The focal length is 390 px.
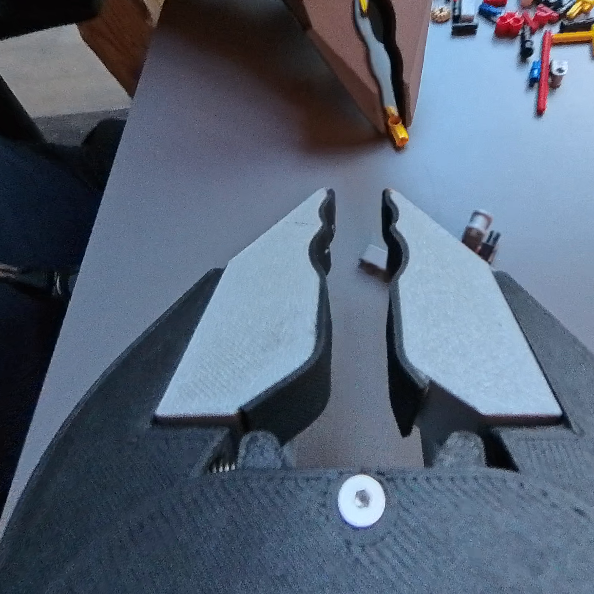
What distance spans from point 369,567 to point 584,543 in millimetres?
26

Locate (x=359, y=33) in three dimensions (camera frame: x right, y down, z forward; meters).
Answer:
(0.030, -0.125, 0.166)

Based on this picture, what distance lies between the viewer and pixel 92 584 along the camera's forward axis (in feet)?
0.174

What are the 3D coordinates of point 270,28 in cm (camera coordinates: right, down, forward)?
(-1.8, -18.4, 24.8)

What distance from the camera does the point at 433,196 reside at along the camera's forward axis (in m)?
0.185

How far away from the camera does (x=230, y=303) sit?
9.0 centimetres

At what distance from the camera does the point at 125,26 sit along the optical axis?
2.865ft

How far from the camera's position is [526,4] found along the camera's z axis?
0.664 feet

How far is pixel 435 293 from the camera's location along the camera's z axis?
8.5 cm

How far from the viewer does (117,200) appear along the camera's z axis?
0.757 feet

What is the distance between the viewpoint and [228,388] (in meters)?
0.074

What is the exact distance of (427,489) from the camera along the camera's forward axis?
0.177ft

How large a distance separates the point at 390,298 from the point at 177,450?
0.164ft

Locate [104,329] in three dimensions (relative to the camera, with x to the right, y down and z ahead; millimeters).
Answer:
(-88, 12, 208)
